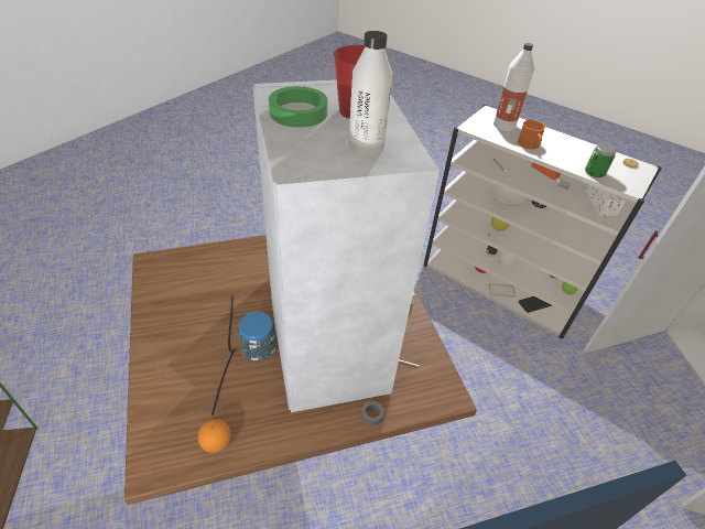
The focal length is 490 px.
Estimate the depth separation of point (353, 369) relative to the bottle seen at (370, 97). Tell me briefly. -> Subtracting the depth of the bottle seen at (370, 97) from that of point (353, 369) gives 37.0 centimetres.
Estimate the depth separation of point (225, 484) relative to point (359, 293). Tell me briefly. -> Subtracting the depth of point (359, 293) from that of point (225, 484) gives 74.4 centimetres.
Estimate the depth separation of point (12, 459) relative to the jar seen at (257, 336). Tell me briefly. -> Subtracting the depth of the jar seen at (257, 336) from that of point (12, 459) gives 49.2 centimetres.
